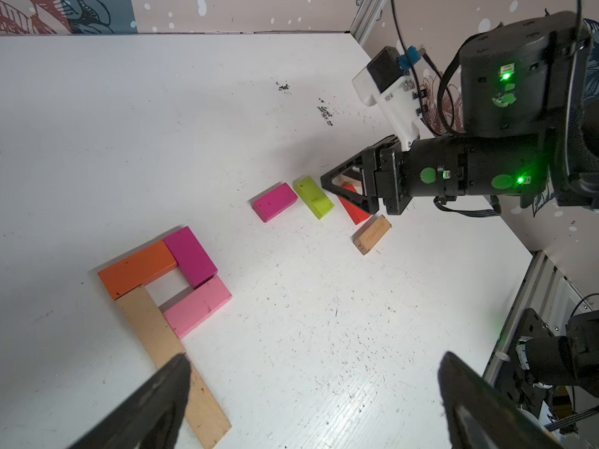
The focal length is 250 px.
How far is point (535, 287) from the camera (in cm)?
53.0
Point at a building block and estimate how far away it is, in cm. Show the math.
Pixel: (189, 261)
Opposite edges: (173, 232), (206, 281)
Span in pixels = sqrt((206 - 173)**2 + (281 - 232)**2) = 59 px
Real span ~ 6.2 cm
Distance from the camera = focal length * real span / span in pixels = 250 * 6.2 / 59 = 26.3 cm
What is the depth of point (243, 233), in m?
0.325
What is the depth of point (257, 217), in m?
0.343
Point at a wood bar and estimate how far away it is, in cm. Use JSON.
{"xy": [150, 323], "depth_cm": 23.6}
